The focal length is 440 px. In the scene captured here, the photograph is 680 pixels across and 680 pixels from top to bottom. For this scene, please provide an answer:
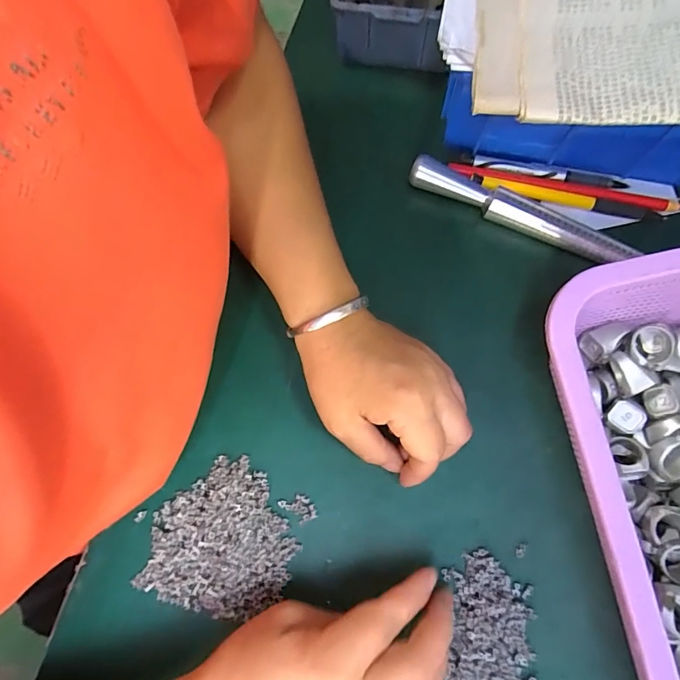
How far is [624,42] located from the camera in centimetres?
23.4

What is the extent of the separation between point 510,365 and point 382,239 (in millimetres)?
141

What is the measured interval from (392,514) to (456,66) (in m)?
0.273

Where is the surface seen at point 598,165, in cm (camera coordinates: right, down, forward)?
(18.5, -12.5, 31.1)

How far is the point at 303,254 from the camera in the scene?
0.259 m

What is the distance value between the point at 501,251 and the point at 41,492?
309mm

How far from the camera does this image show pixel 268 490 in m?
0.286

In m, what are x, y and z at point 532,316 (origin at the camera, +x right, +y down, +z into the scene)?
(0.135, -0.017, 0.307)

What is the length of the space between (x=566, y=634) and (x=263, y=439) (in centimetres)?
22.2

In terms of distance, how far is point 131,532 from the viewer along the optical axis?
0.931 ft

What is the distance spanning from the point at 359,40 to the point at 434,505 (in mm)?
335

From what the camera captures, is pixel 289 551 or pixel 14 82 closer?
pixel 14 82

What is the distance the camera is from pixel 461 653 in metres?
0.257

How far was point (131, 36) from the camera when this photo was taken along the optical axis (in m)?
0.137

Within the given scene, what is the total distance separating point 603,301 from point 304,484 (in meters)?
0.209

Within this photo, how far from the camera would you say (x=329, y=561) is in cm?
28.0

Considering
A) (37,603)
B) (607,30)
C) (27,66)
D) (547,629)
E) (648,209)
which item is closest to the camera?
(27,66)

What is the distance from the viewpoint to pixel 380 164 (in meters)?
0.344

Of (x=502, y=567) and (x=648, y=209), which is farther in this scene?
(x=648, y=209)

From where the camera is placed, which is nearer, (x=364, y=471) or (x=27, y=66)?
(x=27, y=66)

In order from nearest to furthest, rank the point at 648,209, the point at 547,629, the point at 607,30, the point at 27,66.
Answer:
the point at 27,66, the point at 607,30, the point at 547,629, the point at 648,209

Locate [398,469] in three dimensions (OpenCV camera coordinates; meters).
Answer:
(0.037, 0.083, 0.280)

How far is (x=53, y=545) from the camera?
20.0 centimetres
